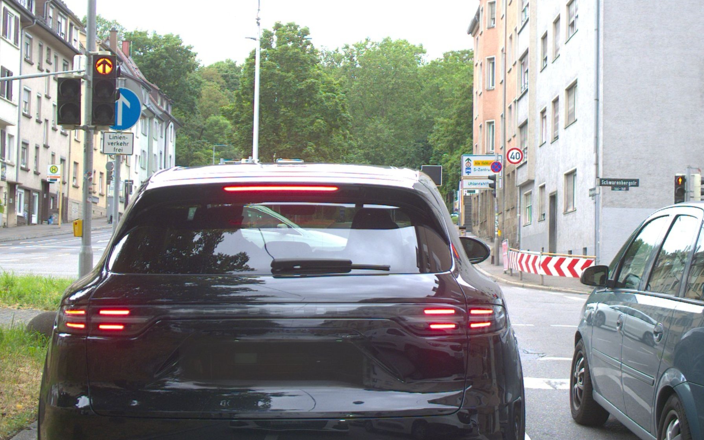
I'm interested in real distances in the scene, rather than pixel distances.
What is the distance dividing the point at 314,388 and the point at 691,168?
32435mm

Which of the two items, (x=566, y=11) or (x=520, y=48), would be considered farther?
(x=520, y=48)

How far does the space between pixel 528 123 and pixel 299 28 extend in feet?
46.3

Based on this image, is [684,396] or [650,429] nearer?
[684,396]

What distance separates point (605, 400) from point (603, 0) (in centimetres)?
3061

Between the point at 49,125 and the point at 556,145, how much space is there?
38.1m

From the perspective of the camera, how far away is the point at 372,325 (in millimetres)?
4882

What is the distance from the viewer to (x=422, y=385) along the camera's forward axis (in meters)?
4.87

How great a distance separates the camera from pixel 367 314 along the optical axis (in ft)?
16.4

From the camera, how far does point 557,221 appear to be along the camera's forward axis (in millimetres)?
47126

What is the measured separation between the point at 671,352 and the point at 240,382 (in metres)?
3.01

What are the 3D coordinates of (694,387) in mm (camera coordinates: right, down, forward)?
(1605, 777, 6328)

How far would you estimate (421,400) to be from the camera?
16.2 feet

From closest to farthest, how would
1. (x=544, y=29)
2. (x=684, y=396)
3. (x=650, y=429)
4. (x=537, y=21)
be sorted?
(x=684, y=396) < (x=650, y=429) < (x=544, y=29) < (x=537, y=21)

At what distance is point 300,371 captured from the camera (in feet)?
16.0

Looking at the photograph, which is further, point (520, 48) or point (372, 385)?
point (520, 48)

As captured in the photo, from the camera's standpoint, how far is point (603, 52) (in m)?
38.1

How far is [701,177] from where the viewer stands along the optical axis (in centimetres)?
3340

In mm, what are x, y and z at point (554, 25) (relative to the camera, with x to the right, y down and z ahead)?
(7298, -6970, 48616)

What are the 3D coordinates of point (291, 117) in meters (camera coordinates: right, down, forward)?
(-2.80, -4.71, 62.29)

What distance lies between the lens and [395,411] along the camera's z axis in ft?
16.2

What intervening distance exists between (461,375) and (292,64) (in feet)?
194

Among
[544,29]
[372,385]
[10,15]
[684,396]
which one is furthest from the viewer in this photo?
[10,15]
